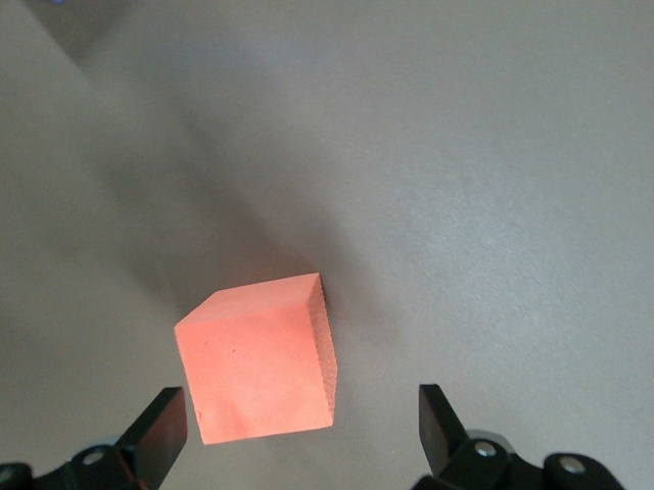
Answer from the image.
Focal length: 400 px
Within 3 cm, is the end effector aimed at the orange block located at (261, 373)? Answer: Yes
